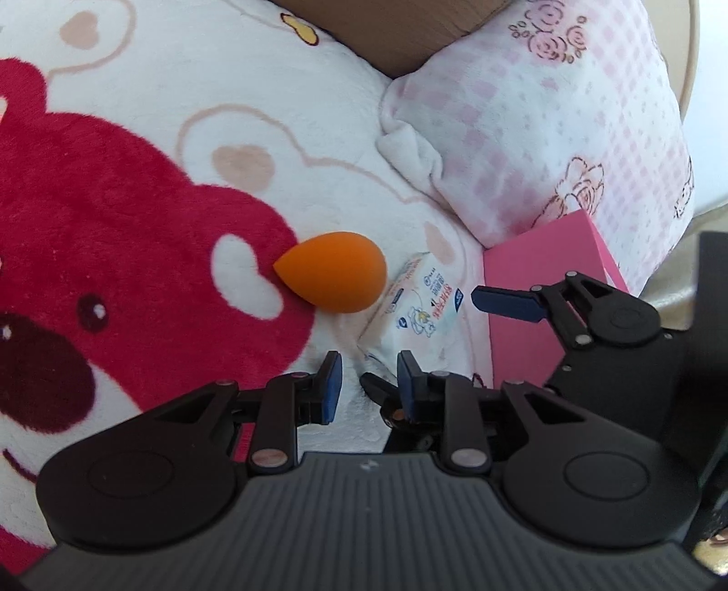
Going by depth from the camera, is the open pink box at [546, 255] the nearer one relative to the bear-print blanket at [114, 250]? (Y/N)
N.
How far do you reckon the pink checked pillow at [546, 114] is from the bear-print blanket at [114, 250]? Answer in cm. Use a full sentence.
Going straight from the pink checked pillow at [546, 114] to the bear-print blanket at [114, 250] covers 31.9 cm.
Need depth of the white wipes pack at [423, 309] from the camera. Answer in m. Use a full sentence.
Looking through the camera, the white wipes pack at [423, 309] is about 0.199 m away.
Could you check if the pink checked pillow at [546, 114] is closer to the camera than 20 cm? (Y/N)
N.
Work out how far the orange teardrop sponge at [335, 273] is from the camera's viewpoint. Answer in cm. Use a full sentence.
Seen from the camera, the orange teardrop sponge at [335, 273] lies at a depth of 15.3 cm.
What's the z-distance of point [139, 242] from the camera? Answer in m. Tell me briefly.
The depth of point [139, 242] is 0.113 m.
